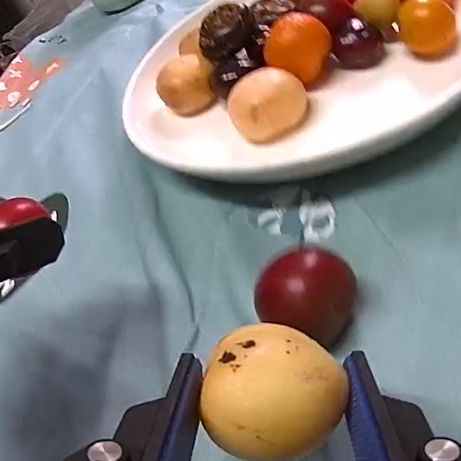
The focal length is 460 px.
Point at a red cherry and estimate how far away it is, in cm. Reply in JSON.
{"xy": [308, 286], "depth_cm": 16.5}
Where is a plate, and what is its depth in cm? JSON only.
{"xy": [361, 115], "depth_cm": 24.6}
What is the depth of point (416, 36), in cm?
24.1
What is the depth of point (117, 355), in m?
0.213
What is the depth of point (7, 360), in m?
0.239
